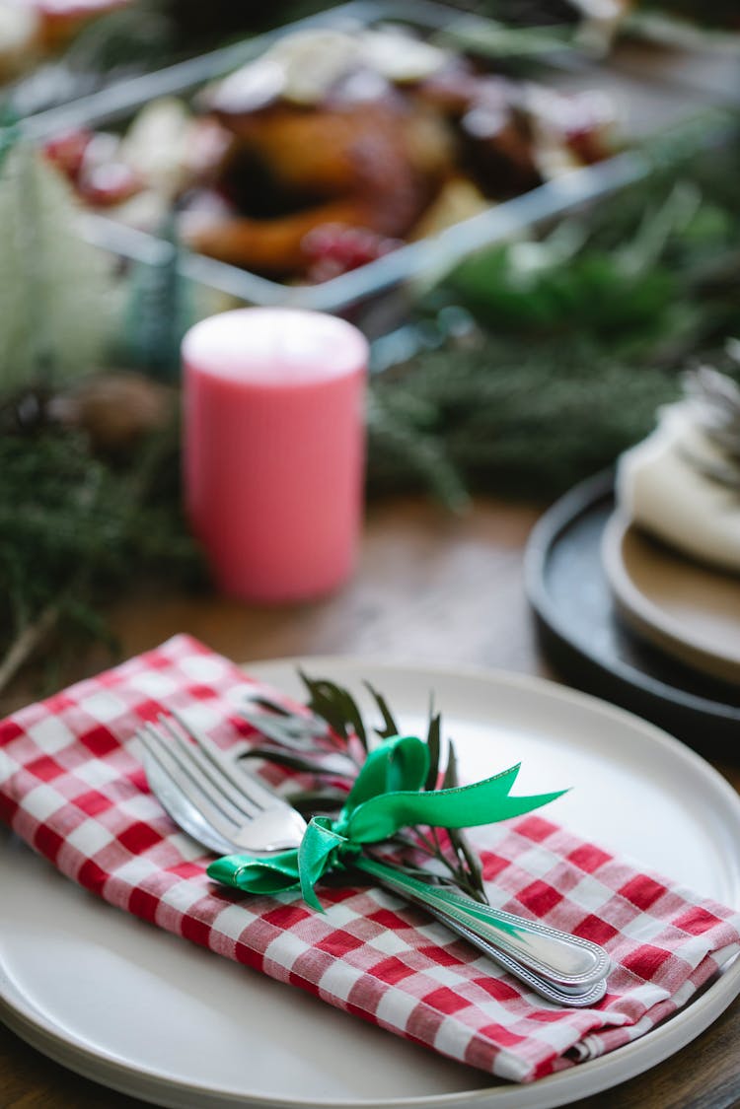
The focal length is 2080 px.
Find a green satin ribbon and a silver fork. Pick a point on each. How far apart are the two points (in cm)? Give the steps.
Green satin ribbon: pixel (377, 818), depth ≈ 63.6 cm
Silver fork: pixel (281, 827), depth ≈ 64.6 cm
Gap across the image ≈ 3.0 cm
Depth gap = 64.6 - 63.6 = 1.0 cm
Total distance = √(gap across the image² + depth gap²) = √(3.0² + 1.0²) = 3.2 cm
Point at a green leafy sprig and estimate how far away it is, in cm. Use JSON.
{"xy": [340, 760], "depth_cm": 69.5}
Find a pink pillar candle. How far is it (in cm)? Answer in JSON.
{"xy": [275, 449], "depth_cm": 84.9}
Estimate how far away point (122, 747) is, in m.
0.69
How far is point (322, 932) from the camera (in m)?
0.61
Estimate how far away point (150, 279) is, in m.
0.94
